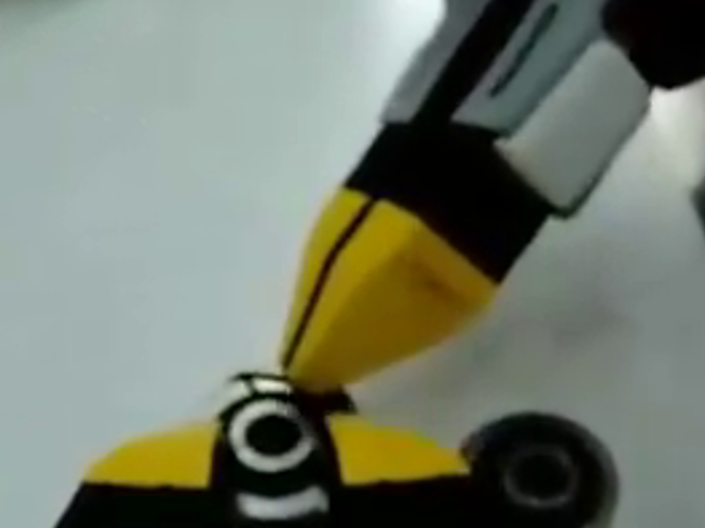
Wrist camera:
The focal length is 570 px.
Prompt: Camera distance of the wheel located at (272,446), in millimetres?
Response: The wheel located at (272,446) sits about 131 mm away.

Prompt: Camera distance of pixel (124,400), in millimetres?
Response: Pixel (124,400) sits about 154 mm away.

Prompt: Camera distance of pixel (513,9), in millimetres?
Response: Pixel (513,9) sits about 140 mm away.

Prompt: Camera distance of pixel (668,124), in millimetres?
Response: Pixel (668,124) sits about 298 mm away.

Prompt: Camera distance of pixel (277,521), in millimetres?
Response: Pixel (277,521) sits about 119 mm away.

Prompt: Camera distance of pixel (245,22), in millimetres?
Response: Pixel (245,22) sits about 427 mm away.

